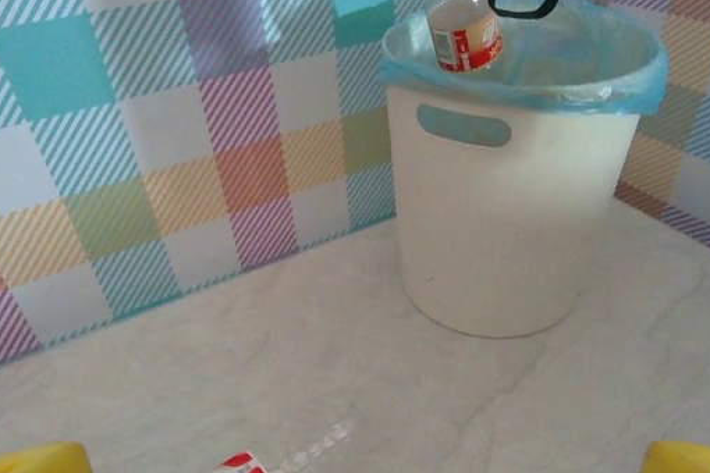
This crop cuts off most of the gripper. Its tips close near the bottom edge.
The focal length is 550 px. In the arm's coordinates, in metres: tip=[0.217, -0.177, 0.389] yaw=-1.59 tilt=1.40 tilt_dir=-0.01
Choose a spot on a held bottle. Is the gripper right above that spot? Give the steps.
Held bottle: pixel (465, 34)
Spot straight below the gripper: below the image
Error right in the image ≈ 0.086 m
Error up in the image ≈ 0.425 m
Image right, in the arm's axes = (cos(yaw), sin(yaw)) = (cos(-1.59), sin(-1.59)) = (-0.019, -1.000)
Image up, in the arm's axes = (-sin(yaw), cos(yaw)) = (1.000, -0.019)
Move = error right × image right + error up × image up = 0.086 × (-0.019, -1.000) + 0.425 × (1.000, -0.019) = (0.423, -0.094) m
Target = tip + move = (0.217, -0.177) + (0.423, -0.094) = (0.640, -0.271) m
Distance to move = √(0.423² + (-0.094)²) = 0.433 m
Lined up (within 0.02 m)? 0.433 ≥ 0.02, so no
